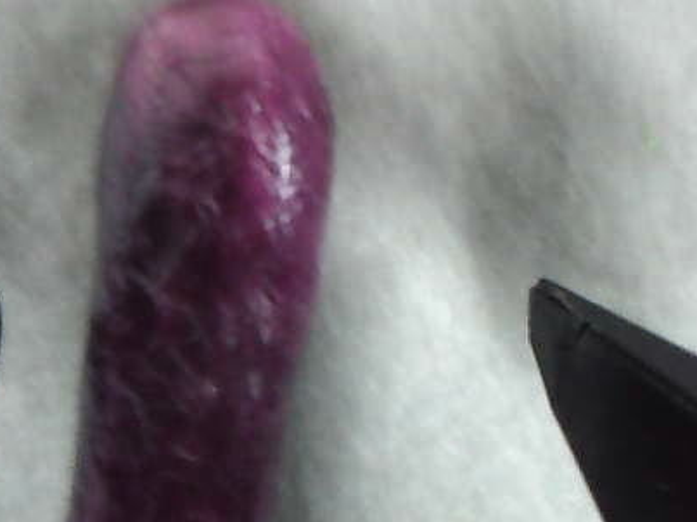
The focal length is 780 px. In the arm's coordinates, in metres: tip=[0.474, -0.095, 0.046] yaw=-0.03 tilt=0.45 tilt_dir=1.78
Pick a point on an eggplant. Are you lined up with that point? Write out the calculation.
Eggplant: at (213, 184)
Where the gripper would land: (268, 308)
Error right in the picture: about -0.009 m
Error up in the picture: about 0.021 m
Picture right, in the arm's axes = (cos(yaw), sin(yaw)) = (cos(-0.03), sin(-0.03)) = (1.000, -0.030)
Picture up, in the arm's axes = (-sin(yaw), cos(yaw)) = (0.030, 1.000)
Move = error right * picture right + error up * picture up = -0.009 * (1.000, -0.030) + 0.021 * (0.030, 1.000) = (-0.008, 0.021) m
Goal = tip + move = (0.474, -0.095) + (-0.008, 0.021) = (0.466, -0.074) m
Length of the move = sqrt((-0.008)^2 + 0.021^2) = 0.022 m
Lined up (within 0.02 m)? 0.022 >= 0.02, so no
